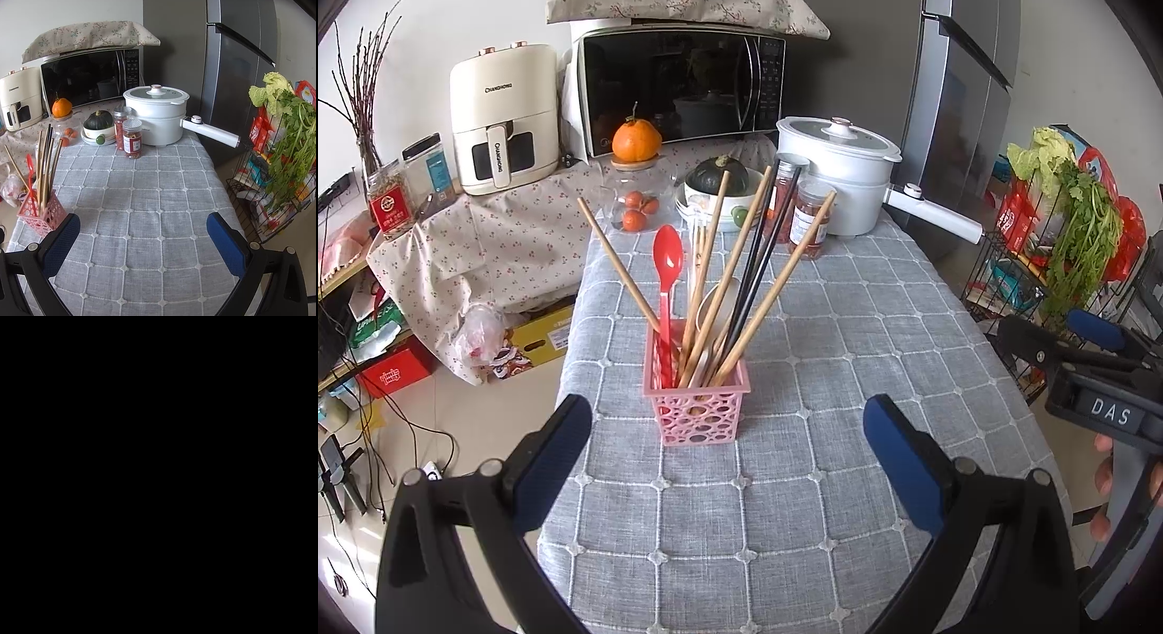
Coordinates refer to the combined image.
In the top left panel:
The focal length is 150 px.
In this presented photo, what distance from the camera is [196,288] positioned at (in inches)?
7.55

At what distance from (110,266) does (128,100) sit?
45.9 cm

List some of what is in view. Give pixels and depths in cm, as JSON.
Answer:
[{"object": "white electric pot", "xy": [155, 121], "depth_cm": 47.0}, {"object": "basket", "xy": [43, 216], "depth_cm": 19.5}, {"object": "green squash", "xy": [97, 124], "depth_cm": 50.5}]

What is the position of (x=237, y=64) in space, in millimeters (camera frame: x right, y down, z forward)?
(376, -436, 534)

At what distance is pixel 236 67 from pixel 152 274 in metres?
0.800

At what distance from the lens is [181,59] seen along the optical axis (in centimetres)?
62.0

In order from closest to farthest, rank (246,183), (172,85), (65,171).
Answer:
(65,171) < (246,183) < (172,85)

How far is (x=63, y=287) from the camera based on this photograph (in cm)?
16.4

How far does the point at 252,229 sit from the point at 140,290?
428 millimetres

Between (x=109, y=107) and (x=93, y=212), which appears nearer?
(x=93, y=212)

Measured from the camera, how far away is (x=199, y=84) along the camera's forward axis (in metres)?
0.600

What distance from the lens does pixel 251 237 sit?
41.6 centimetres

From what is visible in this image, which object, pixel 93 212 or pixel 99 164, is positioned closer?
pixel 93 212

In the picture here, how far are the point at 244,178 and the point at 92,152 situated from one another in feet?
1.829

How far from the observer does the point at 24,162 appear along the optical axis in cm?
54.8

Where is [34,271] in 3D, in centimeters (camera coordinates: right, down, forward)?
(-5.5, 5.0, 3.6)

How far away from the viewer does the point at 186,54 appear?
585 millimetres

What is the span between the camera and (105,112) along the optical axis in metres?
0.533
